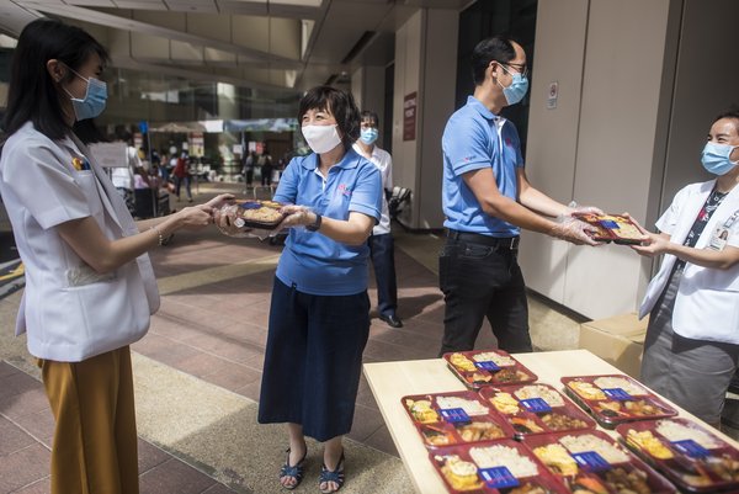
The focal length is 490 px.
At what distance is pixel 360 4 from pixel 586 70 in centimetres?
525

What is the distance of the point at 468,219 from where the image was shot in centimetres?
214

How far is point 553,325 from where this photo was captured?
434 centimetres

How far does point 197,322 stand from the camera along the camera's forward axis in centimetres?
433

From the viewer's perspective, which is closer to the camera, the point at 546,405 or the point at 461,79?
the point at 546,405

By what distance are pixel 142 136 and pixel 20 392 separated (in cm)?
1590

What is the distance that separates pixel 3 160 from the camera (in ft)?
4.42

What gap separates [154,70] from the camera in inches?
638

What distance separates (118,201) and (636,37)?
3.67 m

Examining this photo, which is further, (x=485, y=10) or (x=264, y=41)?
(x=264, y=41)

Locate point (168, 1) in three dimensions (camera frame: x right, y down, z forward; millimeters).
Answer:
(-3561, -4334, 8750)

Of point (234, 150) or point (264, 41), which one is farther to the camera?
point (234, 150)

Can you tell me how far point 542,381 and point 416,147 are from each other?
24.1 ft

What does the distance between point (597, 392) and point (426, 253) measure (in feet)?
20.0

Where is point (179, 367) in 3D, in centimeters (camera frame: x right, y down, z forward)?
(-131, 83, 341)

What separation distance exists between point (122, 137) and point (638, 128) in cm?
785

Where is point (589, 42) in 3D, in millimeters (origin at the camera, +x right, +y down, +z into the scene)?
(1831, -1703, 4121)

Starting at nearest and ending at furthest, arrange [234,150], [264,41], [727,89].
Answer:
[727,89], [264,41], [234,150]

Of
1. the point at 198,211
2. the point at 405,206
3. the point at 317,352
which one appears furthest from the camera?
the point at 405,206

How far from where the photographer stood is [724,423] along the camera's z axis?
9.19 feet

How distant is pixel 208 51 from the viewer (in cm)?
1472

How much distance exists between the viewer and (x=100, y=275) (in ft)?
4.76

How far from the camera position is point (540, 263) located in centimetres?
495
